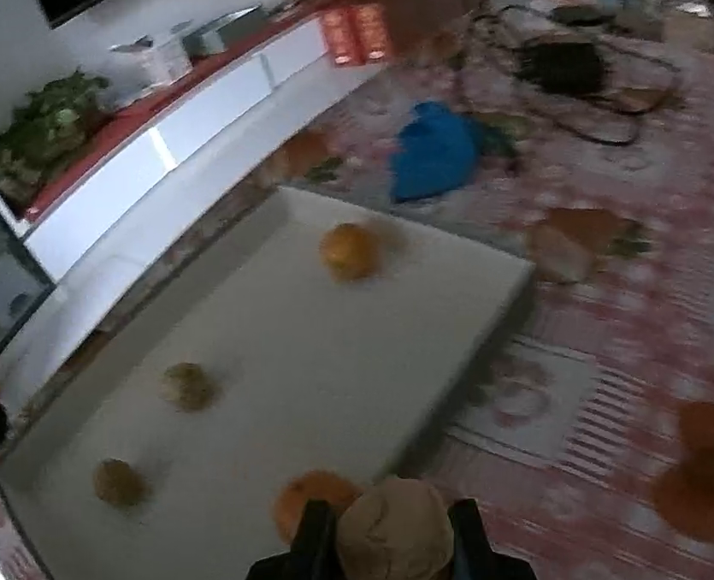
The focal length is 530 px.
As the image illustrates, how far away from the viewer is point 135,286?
1.125ft

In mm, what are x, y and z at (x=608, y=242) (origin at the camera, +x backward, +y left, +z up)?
(-308, -157, 35)

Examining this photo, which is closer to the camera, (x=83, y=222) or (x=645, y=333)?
(x=645, y=333)

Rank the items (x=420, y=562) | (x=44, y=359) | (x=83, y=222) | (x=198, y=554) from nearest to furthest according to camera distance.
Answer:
(x=420, y=562)
(x=198, y=554)
(x=44, y=359)
(x=83, y=222)

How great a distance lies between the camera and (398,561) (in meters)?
0.10

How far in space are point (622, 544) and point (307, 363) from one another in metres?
0.19

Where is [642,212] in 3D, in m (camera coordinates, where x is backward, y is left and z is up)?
(-0.320, -0.191, 0.059)

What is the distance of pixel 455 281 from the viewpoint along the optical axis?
0.31m

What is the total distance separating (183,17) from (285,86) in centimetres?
51.8

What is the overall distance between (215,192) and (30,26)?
34.37 inches

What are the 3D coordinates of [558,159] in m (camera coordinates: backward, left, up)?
(-0.383, -0.154, 0.106)

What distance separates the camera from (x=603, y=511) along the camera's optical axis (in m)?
0.19

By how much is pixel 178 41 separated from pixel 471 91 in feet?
4.97

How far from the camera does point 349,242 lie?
0.31 meters

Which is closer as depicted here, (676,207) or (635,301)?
(635,301)

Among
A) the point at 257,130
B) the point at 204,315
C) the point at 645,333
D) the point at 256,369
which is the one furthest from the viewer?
the point at 257,130

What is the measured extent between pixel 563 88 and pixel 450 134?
15.5cm

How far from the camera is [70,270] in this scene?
144.7 cm

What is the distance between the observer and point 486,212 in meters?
0.35

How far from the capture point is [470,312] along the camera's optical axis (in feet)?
0.94

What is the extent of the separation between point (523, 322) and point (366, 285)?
0.10 metres

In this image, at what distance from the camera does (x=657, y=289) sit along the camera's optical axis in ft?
0.89
